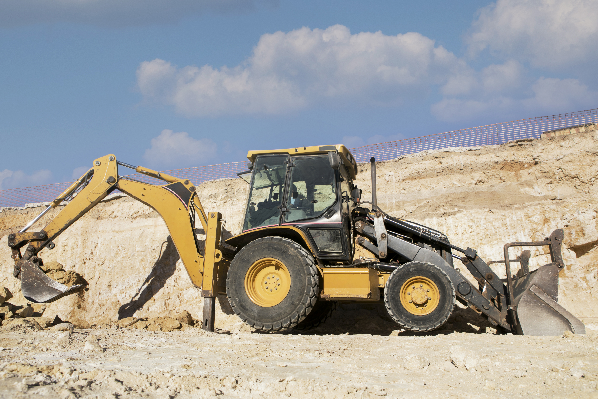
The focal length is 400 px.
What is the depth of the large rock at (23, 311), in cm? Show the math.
Opposite edges: (12, 311), (33, 309)
Actual size ~ 35.8 cm
Size in pixels = sqrt((33 - 12)**2 + (311 - 309)**2) = 21 px
Depth = focal length * actual size / size in pixels = 400 * 35.8 / 21 = 681.9 cm
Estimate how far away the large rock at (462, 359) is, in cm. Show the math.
Opposite edges: (450, 353), (479, 363)
Actual size ~ 25.6 cm
Size in pixels = sqrt((479 - 450)**2 + (363 - 353)**2) = 31 px
Depth = focal length * actual size / size in pixels = 400 * 25.6 / 31 = 330.3 cm
